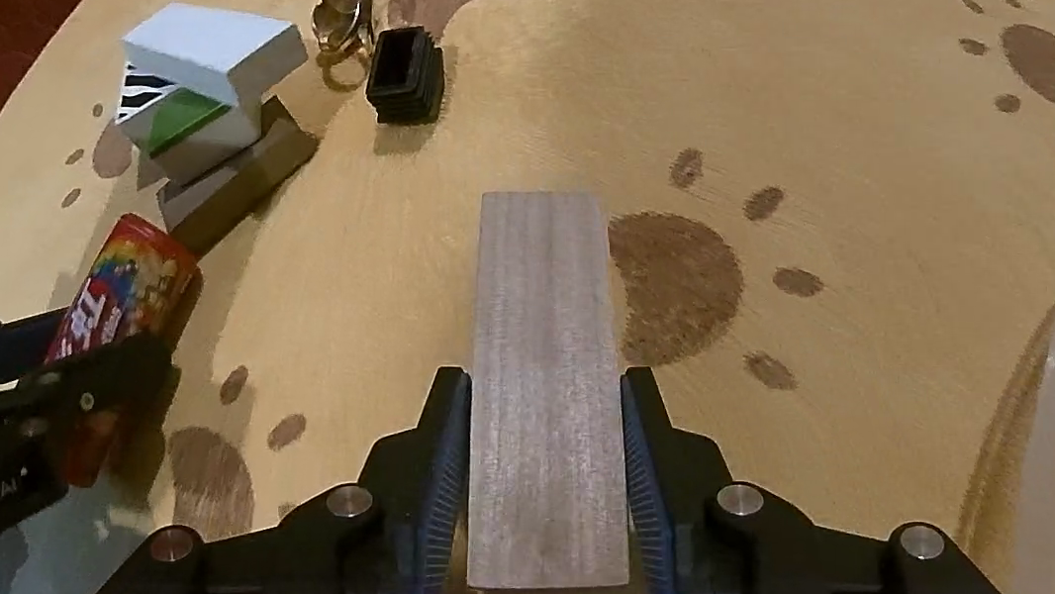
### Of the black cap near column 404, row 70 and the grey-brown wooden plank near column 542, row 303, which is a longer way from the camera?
black cap

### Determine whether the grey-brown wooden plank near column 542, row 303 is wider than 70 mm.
Nope.

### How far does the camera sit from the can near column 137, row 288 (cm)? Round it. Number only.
16

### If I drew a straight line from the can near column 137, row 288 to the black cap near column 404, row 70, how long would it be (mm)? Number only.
111

